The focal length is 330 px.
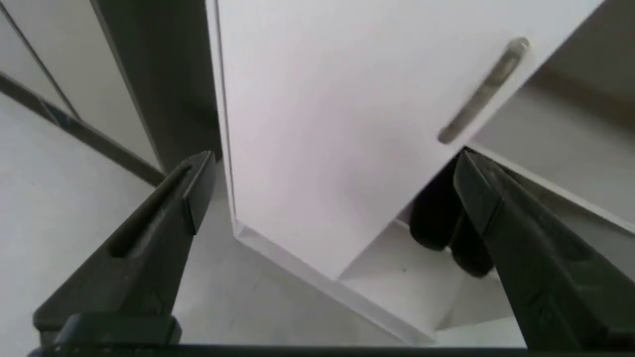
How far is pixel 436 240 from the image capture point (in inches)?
20.02

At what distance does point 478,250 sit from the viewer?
1.628 ft

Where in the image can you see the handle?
(483,89)
